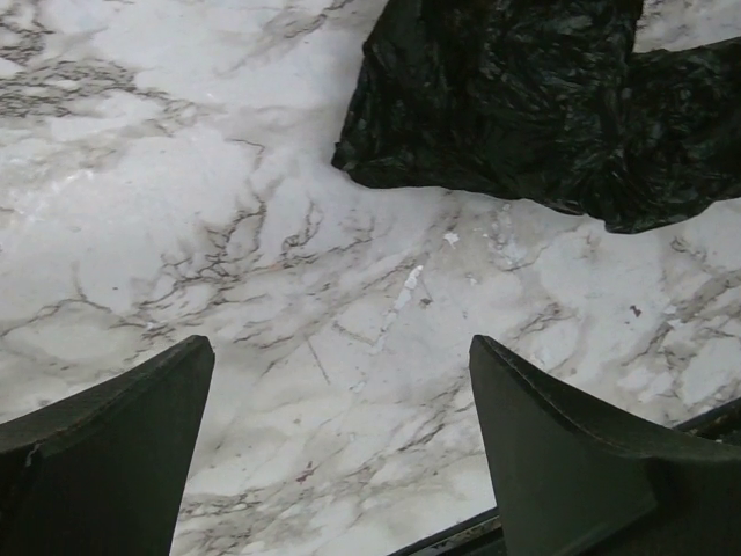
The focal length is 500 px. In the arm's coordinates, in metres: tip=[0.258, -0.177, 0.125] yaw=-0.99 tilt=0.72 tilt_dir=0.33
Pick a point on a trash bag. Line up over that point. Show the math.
Trash bag: pixel (511, 107)
Spot straight below the gripper: (299, 283)
Offset right in the image ≈ 0.079 m
Offset up in the image ≈ 0.079 m
Image right, in the arm's axes = (cos(yaw), sin(yaw)) = (cos(-0.99), sin(-0.99)) = (0.549, -0.836)
Image up, in the arm's axes = (-sin(yaw), cos(yaw)) = (0.836, 0.549)
Move = offset right × image right + offset up × image up = 0.079 × (0.549, -0.836) + 0.079 × (0.836, 0.549) = (0.109, -0.023) m
New position = tip + move = (0.258, -0.177) + (0.109, -0.023) = (0.367, -0.200) m
Distance to move = √(0.109² + (-0.023)²) = 0.111 m
Lined up before the move (within 0.02 m)? 0.111 ≥ 0.02, so no
